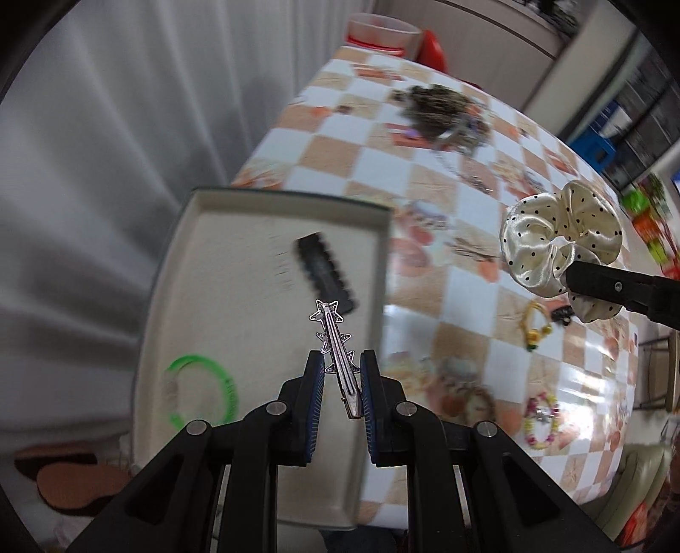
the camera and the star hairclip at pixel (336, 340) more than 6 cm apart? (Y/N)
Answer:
Y
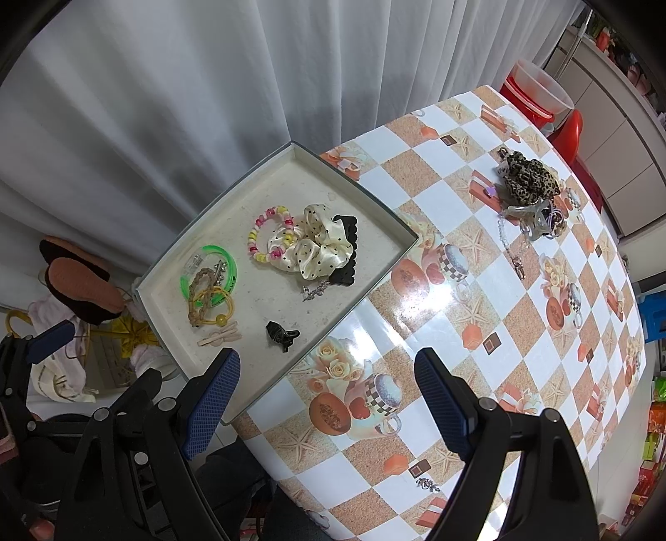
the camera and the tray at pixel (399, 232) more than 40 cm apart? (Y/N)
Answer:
N
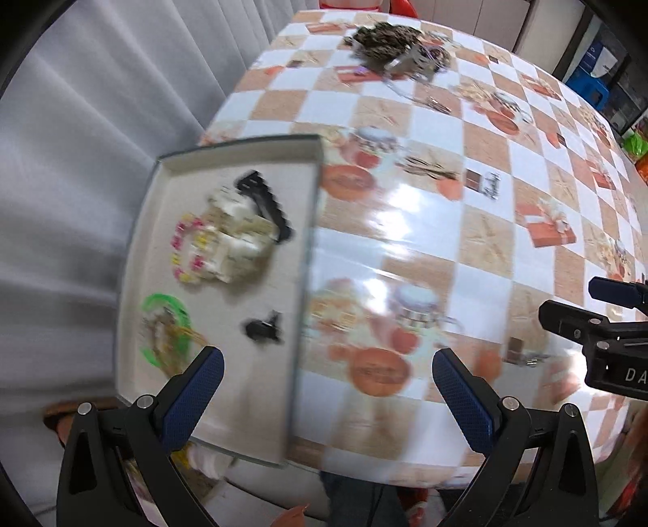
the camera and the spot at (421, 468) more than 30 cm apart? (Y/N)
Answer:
N
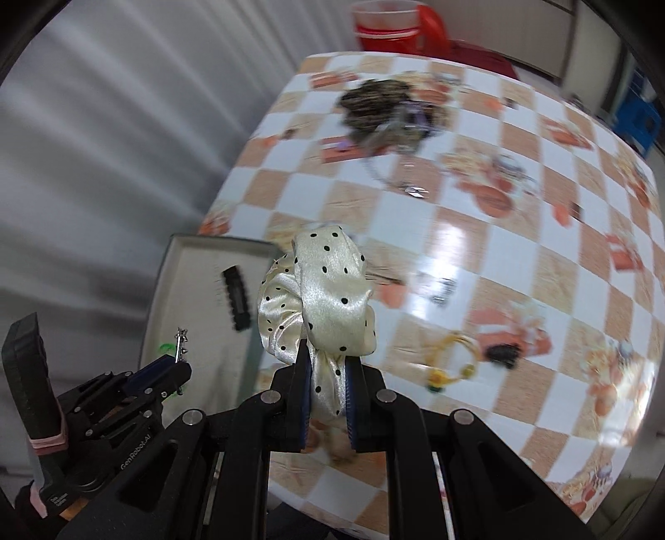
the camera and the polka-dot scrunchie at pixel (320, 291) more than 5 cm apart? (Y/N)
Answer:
Y
